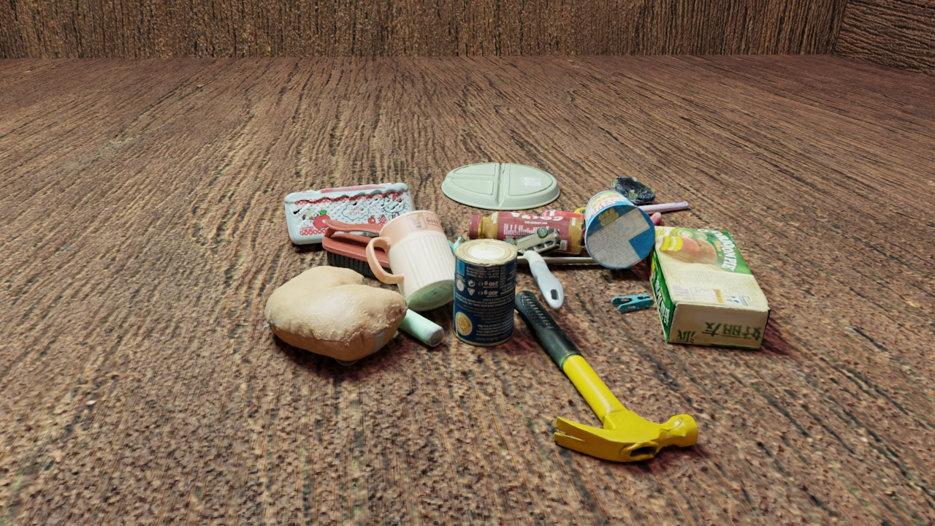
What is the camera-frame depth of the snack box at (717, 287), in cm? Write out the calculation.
Opposite edges: (709, 229), (709, 345)
True size parallel to the image plane ≈ 15.5 cm
Size in pixels = 345 - 229 = 116 px
Focal length ≈ 670 px
Depth = focal length × true size / size in pixels = 670 × 15.5 / 116 = 89.5 cm
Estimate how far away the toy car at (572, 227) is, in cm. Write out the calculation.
Opposite edges: (538, 216), (584, 222)
True size parallel to the image plane ≈ 7.4 cm
Size in pixels = √((584 - 538)² + (222 - 216)²) = 46 px
Depth = focal length × true size / size in pixels = 670 × 7.4 / 46 = 107.8 cm
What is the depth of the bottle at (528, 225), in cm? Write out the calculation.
Opposite edges: (470, 219), (582, 235)
True size parallel to the image plane ≈ 17.6 cm
Size in pixels = √((582 - 470)² + (235 - 219)²) = 113 px
Depth = focal length × true size / size in pixels = 670 × 17.6 / 113 = 104.4 cm
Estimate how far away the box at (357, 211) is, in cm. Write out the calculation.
Opposite edges: (286, 220), (413, 203)
True size parallel to the image plane ≈ 20.1 cm
Size in pixels = √((413 - 286)² + (220 - 203)²) = 128 px
Depth = focal length × true size / size in pixels = 670 × 20.1 / 128 = 105.2 cm
